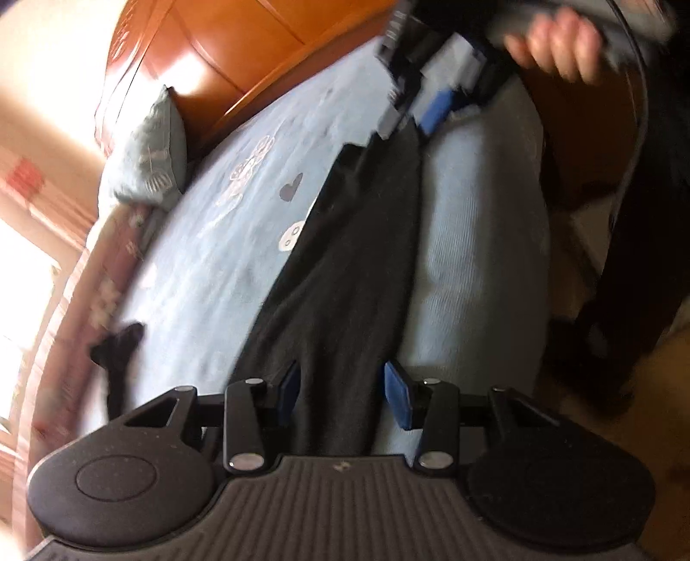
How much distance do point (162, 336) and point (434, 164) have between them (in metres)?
0.412

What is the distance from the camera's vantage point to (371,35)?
439 millimetres

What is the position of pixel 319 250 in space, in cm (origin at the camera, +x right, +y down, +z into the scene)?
(-1.4, -2.8, 22.6)

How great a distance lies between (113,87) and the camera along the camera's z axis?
2.393 ft

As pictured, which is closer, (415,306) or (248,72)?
(415,306)

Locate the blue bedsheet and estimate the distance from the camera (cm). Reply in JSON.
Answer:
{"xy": [224, 276], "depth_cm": 34.1}

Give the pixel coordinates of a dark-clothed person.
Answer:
(638, 259)

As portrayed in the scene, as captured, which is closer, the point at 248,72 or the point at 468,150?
the point at 468,150

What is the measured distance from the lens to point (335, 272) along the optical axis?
0.664 feet

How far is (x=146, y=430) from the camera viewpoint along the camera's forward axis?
61mm

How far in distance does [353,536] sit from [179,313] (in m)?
0.420

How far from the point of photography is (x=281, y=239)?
29.3 cm

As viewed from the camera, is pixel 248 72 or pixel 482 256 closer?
pixel 482 256

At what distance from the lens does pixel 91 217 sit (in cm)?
153.8

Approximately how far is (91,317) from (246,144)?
696mm

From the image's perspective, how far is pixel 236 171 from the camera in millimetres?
538

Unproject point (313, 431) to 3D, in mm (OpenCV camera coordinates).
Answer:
(-13, 73, 150)

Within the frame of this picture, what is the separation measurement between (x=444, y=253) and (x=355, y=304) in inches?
2.24

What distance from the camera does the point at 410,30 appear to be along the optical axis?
131mm

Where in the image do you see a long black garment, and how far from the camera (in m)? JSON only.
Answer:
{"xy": [345, 268], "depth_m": 0.199}

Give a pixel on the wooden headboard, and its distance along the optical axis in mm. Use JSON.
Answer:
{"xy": [242, 56], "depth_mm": 546}
